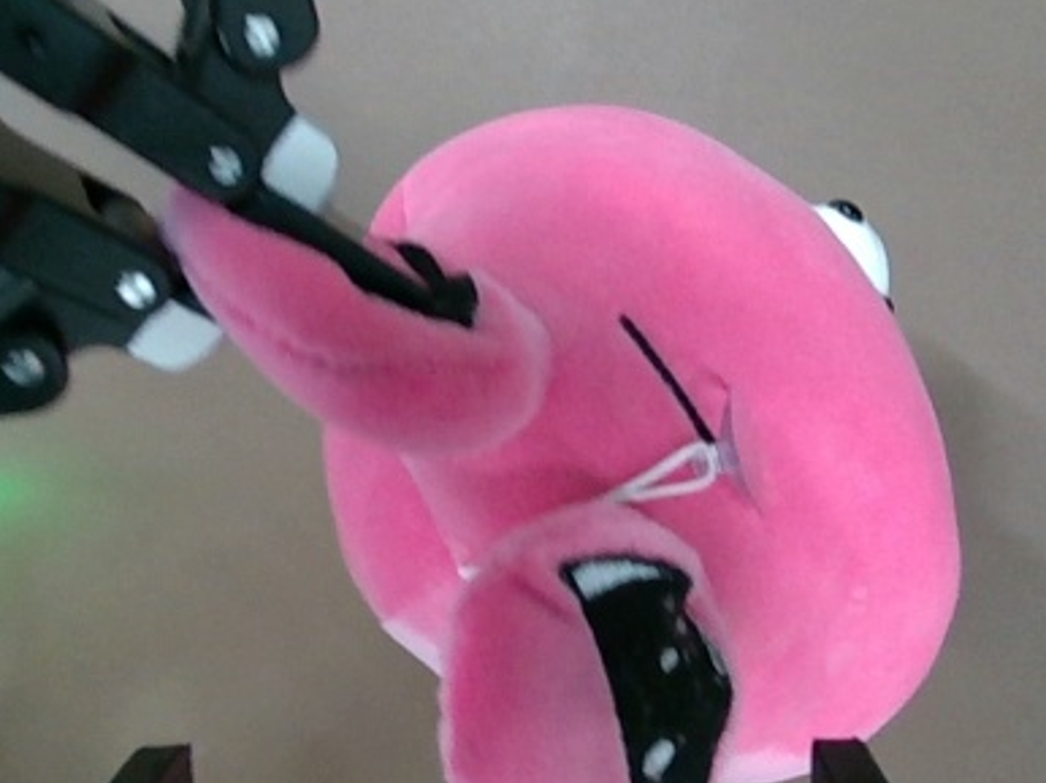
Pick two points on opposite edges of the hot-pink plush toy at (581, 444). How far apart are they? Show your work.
Physical span ≈ 13.0 cm
Endpoints: (348, 564), (881, 292)
Span in pixels = √((881 − 348)² + (564 − 292)²) = 598 px
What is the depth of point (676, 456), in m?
0.192
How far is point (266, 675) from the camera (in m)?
0.669
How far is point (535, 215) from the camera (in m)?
0.213
